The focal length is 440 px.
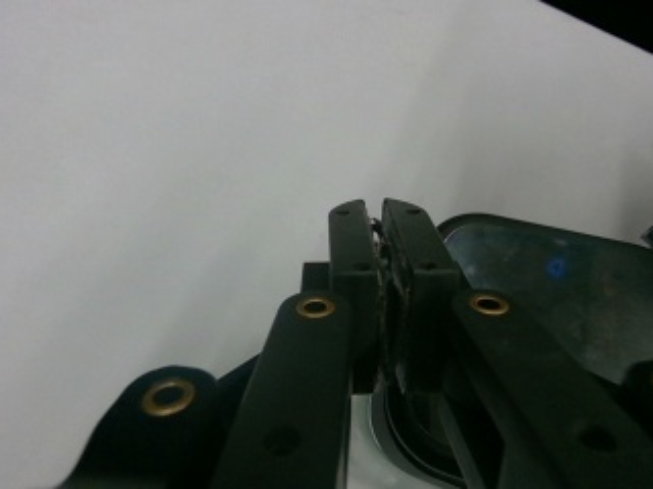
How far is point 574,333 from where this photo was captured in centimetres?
10.3

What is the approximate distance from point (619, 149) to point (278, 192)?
25.4cm

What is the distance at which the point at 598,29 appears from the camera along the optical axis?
16.18 inches

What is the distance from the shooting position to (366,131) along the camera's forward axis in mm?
271

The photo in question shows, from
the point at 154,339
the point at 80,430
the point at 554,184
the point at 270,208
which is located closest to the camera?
the point at 80,430

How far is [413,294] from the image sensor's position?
81 mm

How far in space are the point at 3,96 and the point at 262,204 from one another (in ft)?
0.468

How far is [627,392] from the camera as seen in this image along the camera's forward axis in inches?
2.24

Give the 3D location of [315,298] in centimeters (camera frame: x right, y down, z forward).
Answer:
(-0.2, 0.9, 7.8)

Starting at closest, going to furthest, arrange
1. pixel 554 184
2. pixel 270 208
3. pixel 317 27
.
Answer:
pixel 270 208 → pixel 554 184 → pixel 317 27

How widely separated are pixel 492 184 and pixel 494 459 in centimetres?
23.3

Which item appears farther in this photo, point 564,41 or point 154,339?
point 564,41

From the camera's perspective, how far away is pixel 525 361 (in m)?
0.060

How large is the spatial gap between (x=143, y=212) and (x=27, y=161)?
0.060 metres

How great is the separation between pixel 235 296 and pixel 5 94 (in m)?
0.161

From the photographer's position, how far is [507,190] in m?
0.271

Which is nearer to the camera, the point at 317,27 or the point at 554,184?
the point at 554,184

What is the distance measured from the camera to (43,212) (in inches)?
8.08

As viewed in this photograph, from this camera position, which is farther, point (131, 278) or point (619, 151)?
point (619, 151)

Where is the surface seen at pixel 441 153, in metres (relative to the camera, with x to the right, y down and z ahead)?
(0.072, -0.057, 0.275)

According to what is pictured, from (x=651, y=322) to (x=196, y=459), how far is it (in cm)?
10.6

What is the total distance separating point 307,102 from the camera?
27.2cm

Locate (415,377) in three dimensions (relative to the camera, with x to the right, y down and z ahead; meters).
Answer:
(0.017, 0.026, 0.085)
